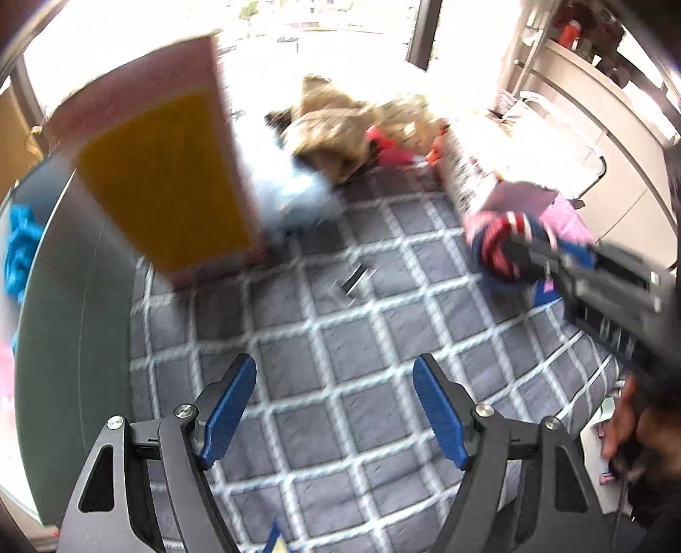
> Which is closest to the camera between pixel (521, 194) and pixel (175, 343)?
Pixel (175, 343), I think.
> how far away is pixel (299, 141) from the camera in this shot
[mm]
Maybe 160 mm.
> Range to pixel (335, 241)? [mm]
The camera is 184 mm from pixel (335, 241).
> Pixel (297, 258) closer than 400 mm to the lens?
Yep.
> what is distance of pixel (413, 336) to the camera
[mm]
I'd say 156 mm.
> In this picture, how far from the camera is pixel (294, 301)? [mm]
Estimated at 163 mm.
